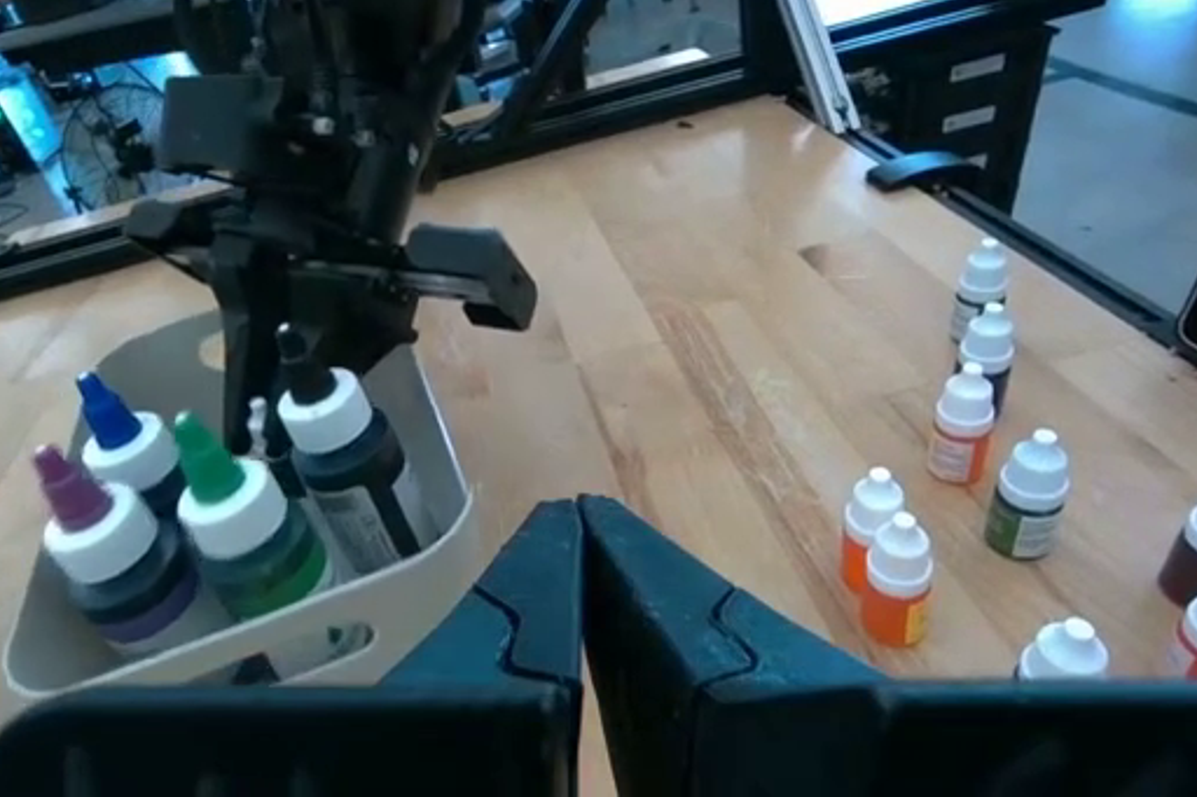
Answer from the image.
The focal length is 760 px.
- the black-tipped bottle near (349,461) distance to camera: 24.9cm
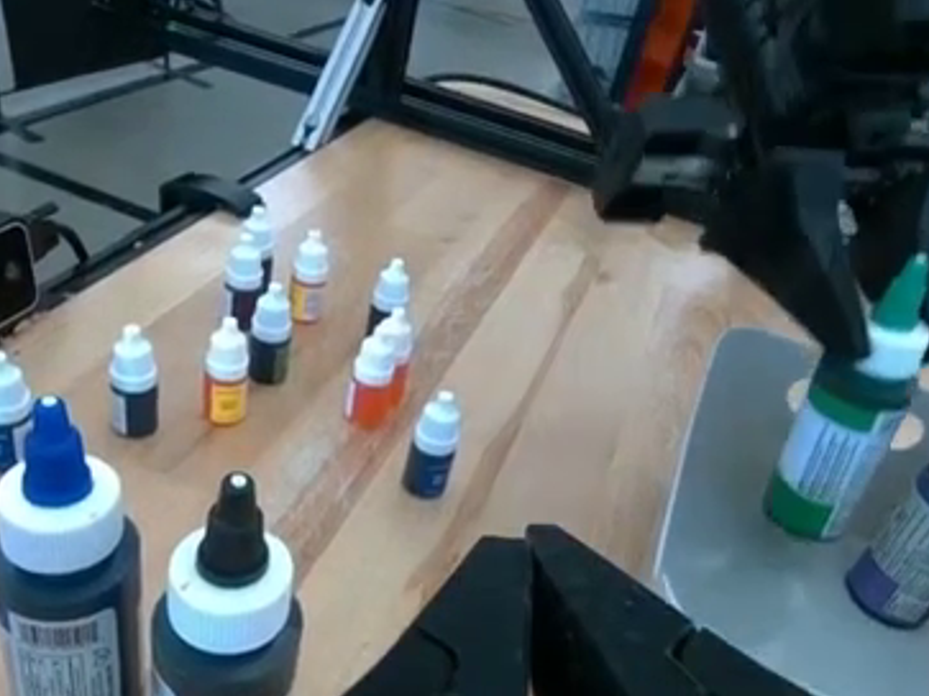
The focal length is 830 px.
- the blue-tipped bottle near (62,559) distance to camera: 18.7cm
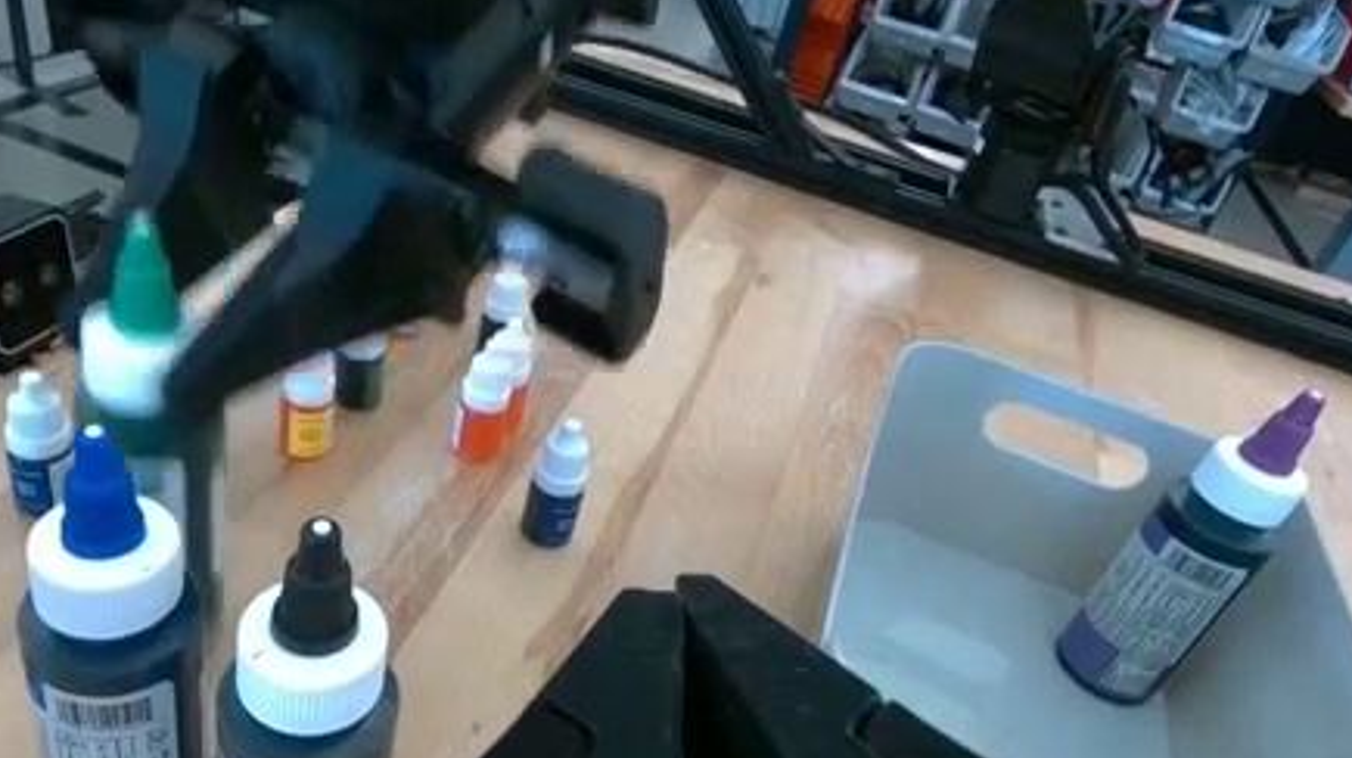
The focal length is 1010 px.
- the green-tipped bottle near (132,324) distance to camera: 22.1cm
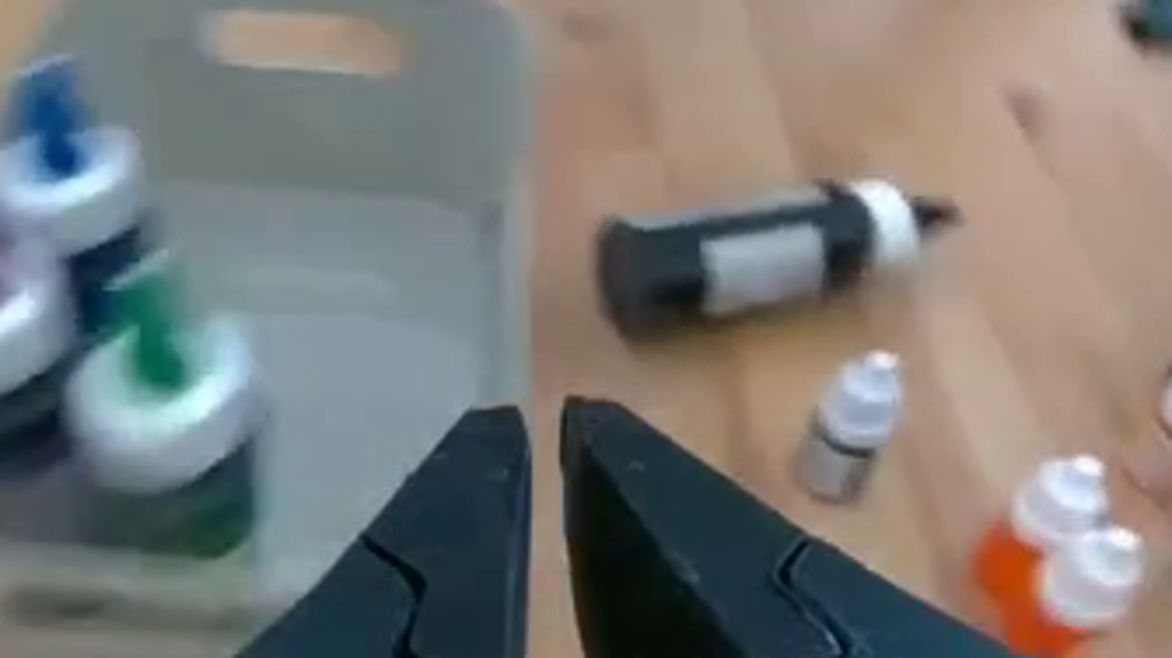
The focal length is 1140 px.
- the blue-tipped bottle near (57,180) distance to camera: 24.0cm
